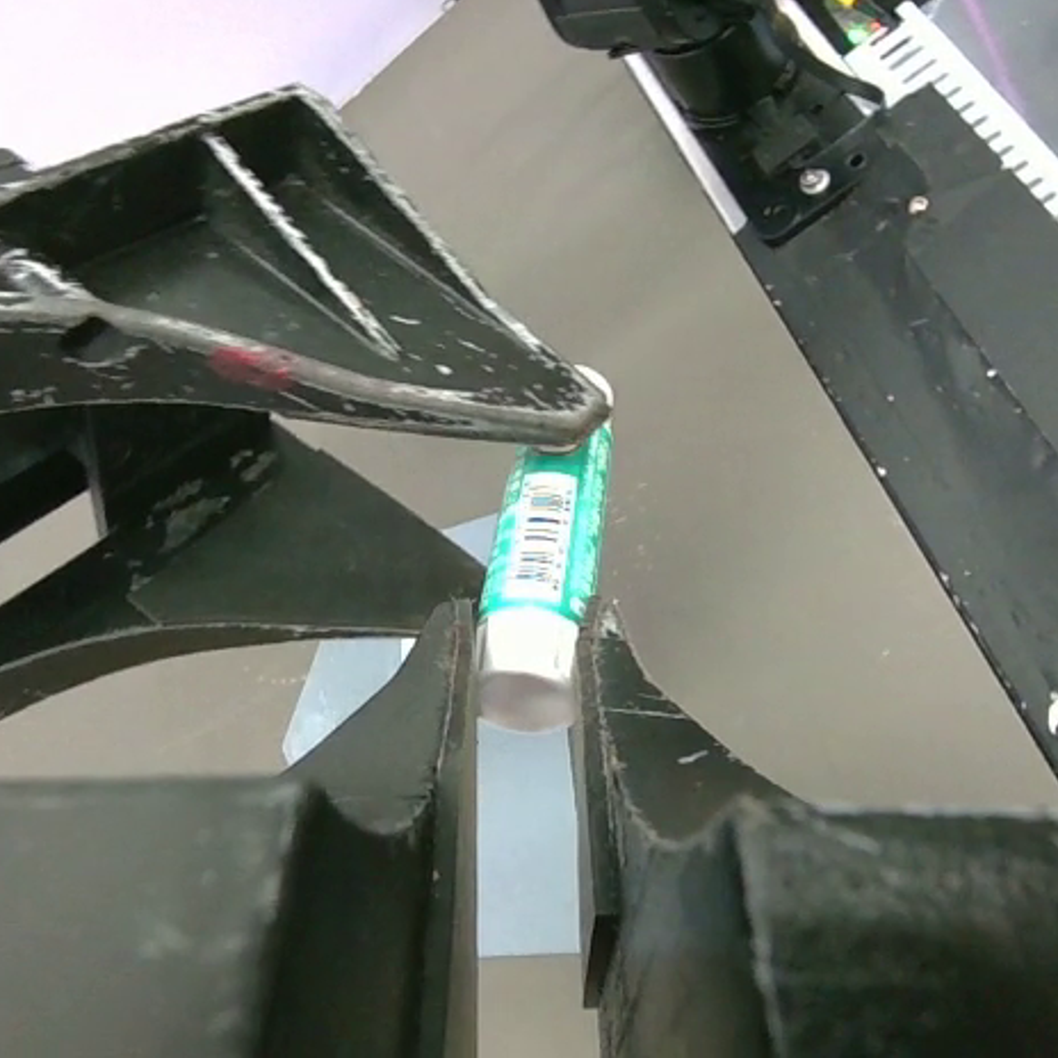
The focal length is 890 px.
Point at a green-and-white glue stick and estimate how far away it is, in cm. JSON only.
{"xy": [552, 516], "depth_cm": 15.2}
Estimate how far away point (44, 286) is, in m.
0.122
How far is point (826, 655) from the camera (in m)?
0.378
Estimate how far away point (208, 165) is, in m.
0.146
